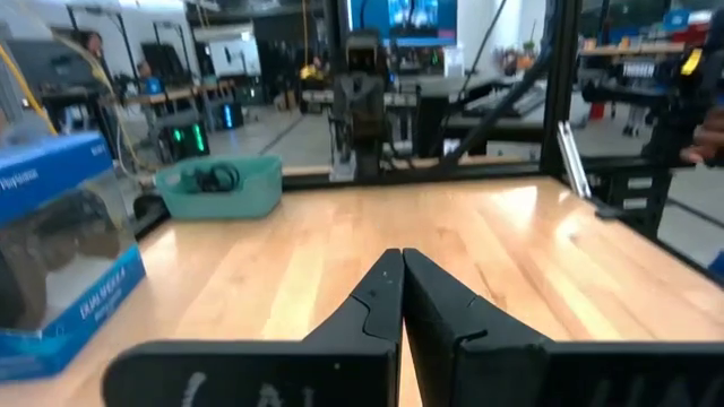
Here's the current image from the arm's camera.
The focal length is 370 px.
Operator: Tell me how far into the scene the spot at pixel 515,187 sits, measured from the camera. In mm, please.
Robot: 679
Operator: What's the depth of the spot at pixel 45,23 in this frame? In mm, please.
Robot: 3814
Operator: Tell me the distance from the viewpoint to the spot at pixel 666,331. In mm, please.
Robot: 317
Operator: What is the depth value of the spot at pixel 666,92? In mm, please.
Robot: 655
Operator: Say the depth of the spot at pixel 622,321. In mm, please.
Robot: 332
Operator: Which of the two, the spot at pixel 100,104 or the spot at pixel 63,265, is further from the camera?
Robot: spot at pixel 100,104
Operator: Checking: how far is the spot at pixel 63,265 from the spot at pixel 515,187? In mm, please.
Robot: 662
Operator: I'd like to know the distance between the spot at pixel 666,331 and the spot at pixel 100,104. In mm, please.
Robot: 4884
